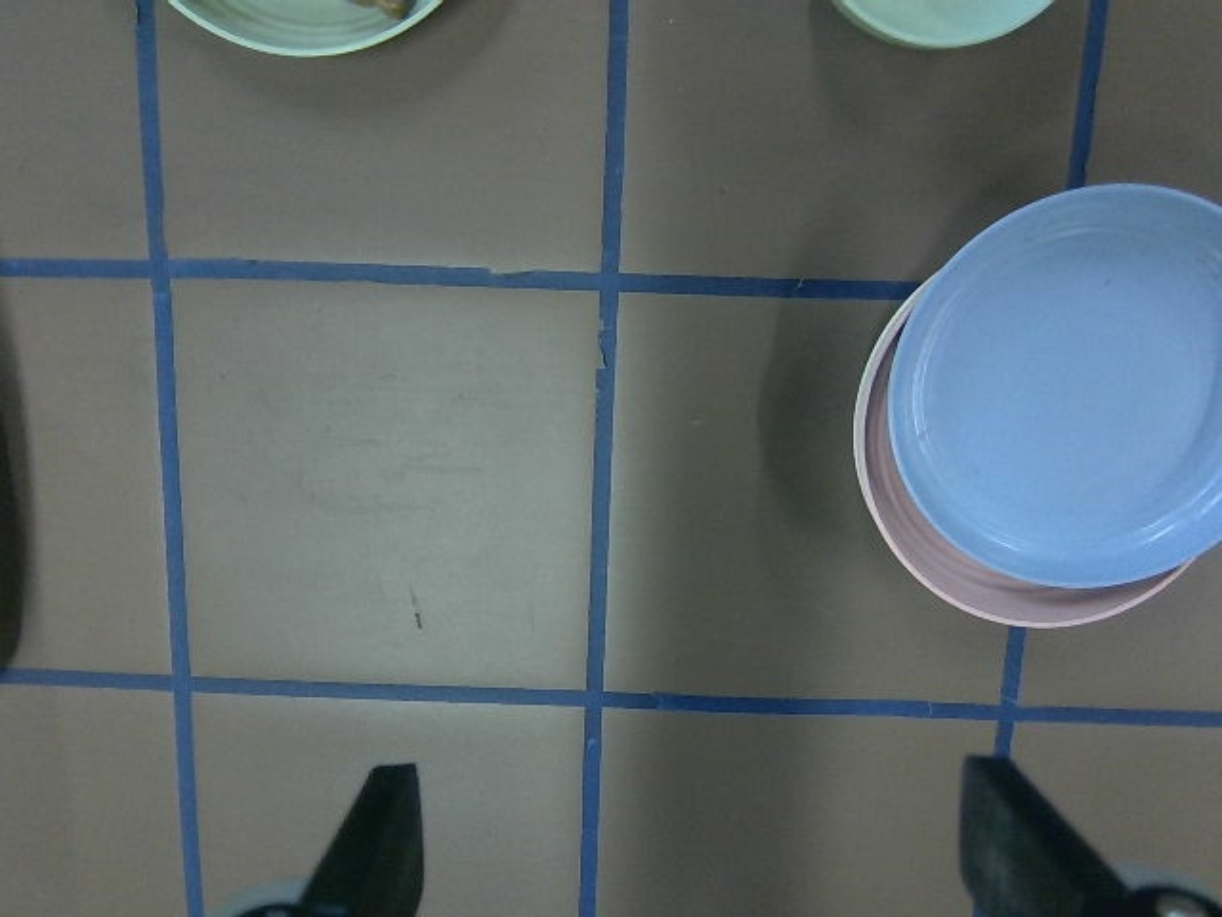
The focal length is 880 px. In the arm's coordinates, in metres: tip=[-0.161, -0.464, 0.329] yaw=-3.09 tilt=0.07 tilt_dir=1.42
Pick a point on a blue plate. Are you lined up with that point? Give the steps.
Blue plate: at (1054, 411)
Spot straight below the gripper: (647, 455)
Offset right in the picture ≈ 0.217 m
Offset up in the picture ≈ 0.026 m
Picture right, in the arm's axes = (cos(yaw), sin(yaw)) = (cos(-3.09), sin(-3.09)) = (-0.999, -0.052)
Picture up, in the arm's axes = (-sin(yaw), cos(yaw)) = (0.052, -0.999)
Move = offset right × picture right + offset up × picture up = 0.217 × (-0.999, -0.052) + 0.026 × (0.052, -0.999) = (-0.215, -0.037) m
Target = tip + move = (-0.161, -0.464) + (-0.215, -0.037) = (-0.376, -0.501) m
Distance to move = √((-0.215)² + (-0.037)²) = 0.218 m
Lined up (within 0.02 m)? 0.218 ≥ 0.02, so no
